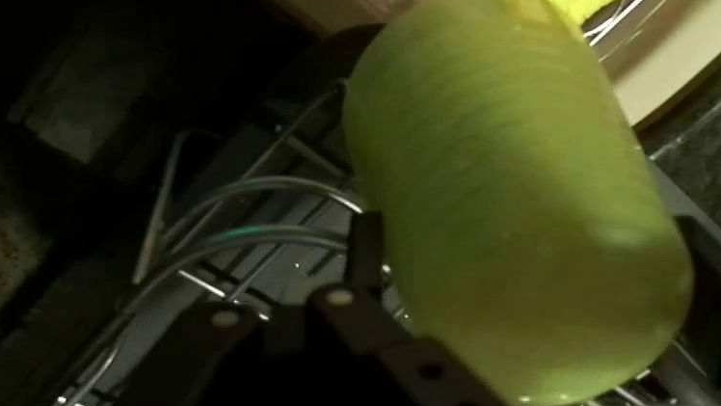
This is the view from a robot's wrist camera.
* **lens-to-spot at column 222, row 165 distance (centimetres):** 26.9
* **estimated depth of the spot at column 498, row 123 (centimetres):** 14.6
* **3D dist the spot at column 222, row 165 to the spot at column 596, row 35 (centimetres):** 21.5
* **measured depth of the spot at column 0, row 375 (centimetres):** 26.5
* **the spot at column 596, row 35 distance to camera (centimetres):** 36.7
